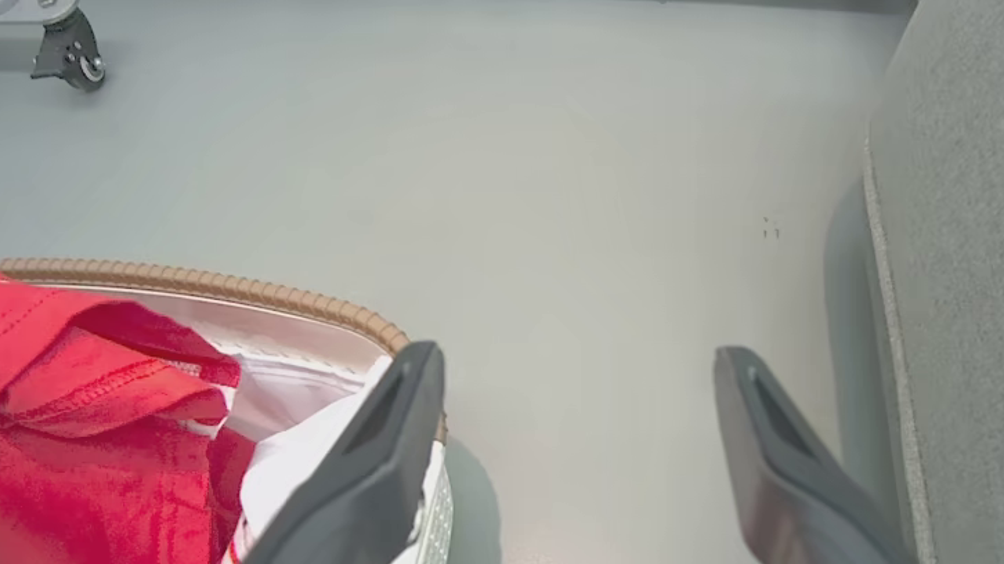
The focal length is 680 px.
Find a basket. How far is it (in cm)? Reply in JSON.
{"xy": [203, 300], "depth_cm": 32.1}
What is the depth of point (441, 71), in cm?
60.5
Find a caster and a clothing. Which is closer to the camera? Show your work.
Caster: pixel (69, 58), depth ≈ 57.4 cm
Clothing: pixel (38, 397), depth ≈ 21.1 cm
Comparison: 21.1 < 57.4
Answer: clothing
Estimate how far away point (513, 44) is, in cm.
61.8
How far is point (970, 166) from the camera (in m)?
0.262
